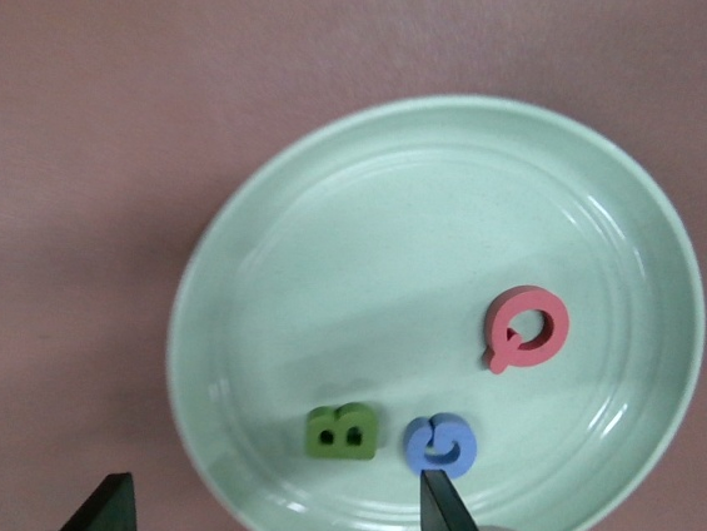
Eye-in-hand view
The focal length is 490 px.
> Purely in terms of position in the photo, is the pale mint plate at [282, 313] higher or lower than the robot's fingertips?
The pale mint plate at [282, 313] is higher in the photo.
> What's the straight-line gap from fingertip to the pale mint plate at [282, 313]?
I'd put it at 0.066 m.
